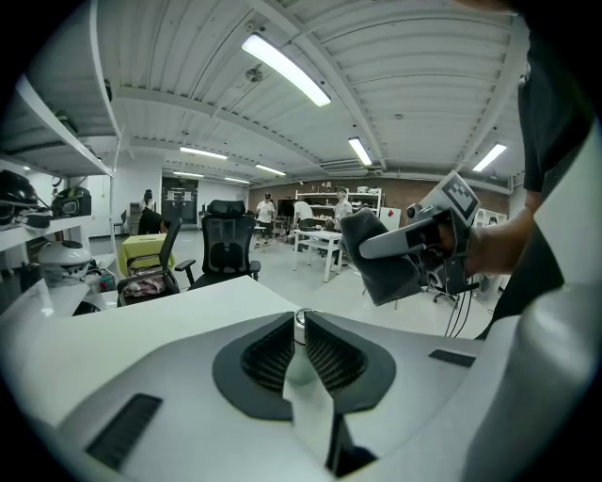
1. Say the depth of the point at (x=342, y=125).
2.27 m.
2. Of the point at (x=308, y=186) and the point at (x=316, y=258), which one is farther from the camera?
The point at (x=308, y=186).
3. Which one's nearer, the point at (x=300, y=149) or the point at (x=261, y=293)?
The point at (x=261, y=293).
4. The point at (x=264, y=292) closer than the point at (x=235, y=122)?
Yes.
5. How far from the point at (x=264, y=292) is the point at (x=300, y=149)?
4.01 m.
